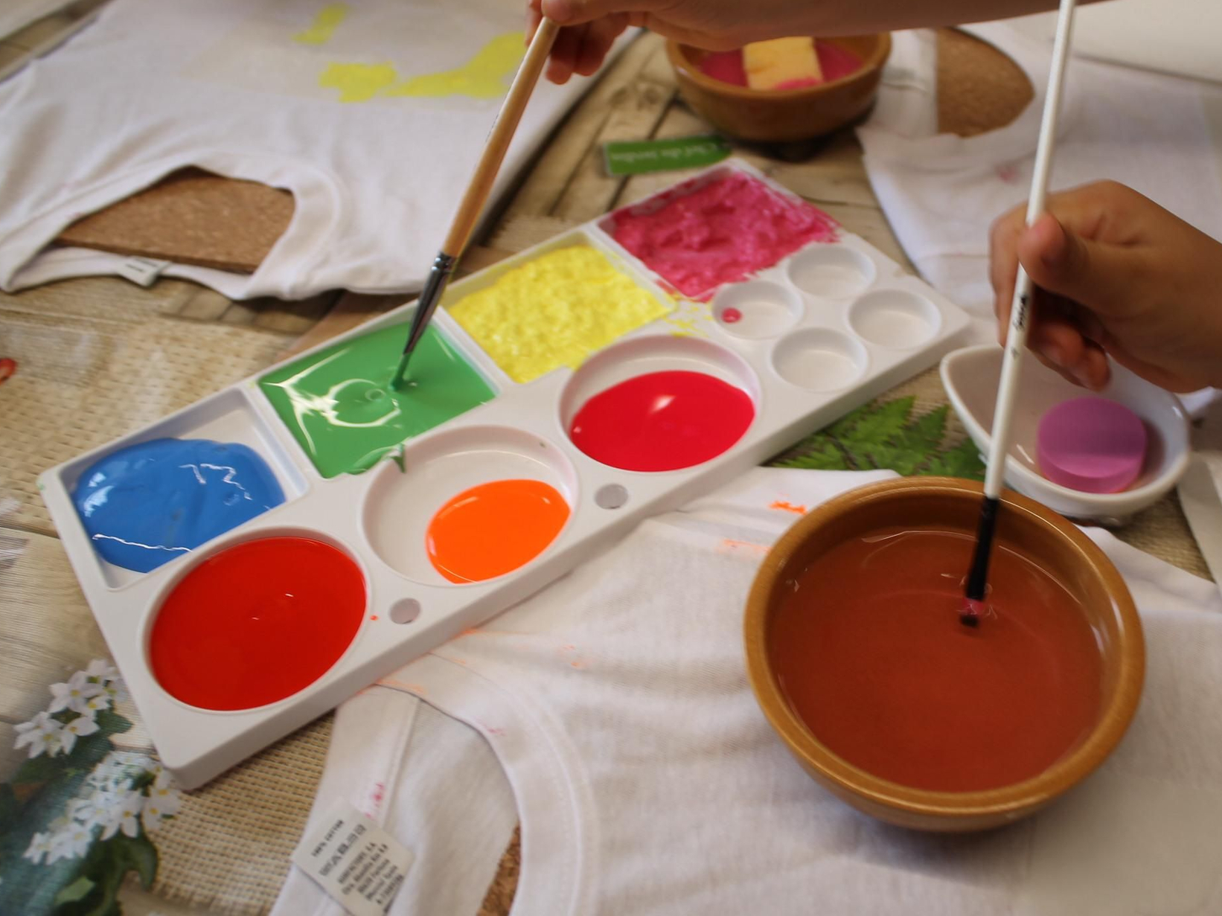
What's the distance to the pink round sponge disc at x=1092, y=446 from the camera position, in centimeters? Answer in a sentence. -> From the viewpoint of this photo, the pink round sponge disc at x=1092, y=446 is 42.7 cm away.
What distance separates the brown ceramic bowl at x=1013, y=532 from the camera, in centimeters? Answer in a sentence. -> In this image, the depth of the brown ceramic bowl at x=1013, y=532 is roughly 37.8 cm.
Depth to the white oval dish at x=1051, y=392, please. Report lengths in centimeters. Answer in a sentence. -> The white oval dish at x=1051, y=392 has a depth from the camera of 46.2 cm.
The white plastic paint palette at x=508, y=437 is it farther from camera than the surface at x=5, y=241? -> No
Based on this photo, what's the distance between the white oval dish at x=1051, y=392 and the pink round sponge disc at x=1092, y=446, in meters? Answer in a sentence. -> A straight line from the white oval dish at x=1051, y=392 to the pink round sponge disc at x=1092, y=446 would be 0.041 m long.
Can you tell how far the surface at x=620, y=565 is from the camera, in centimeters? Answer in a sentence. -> Looking through the camera, the surface at x=620, y=565 is about 42.3 cm away.
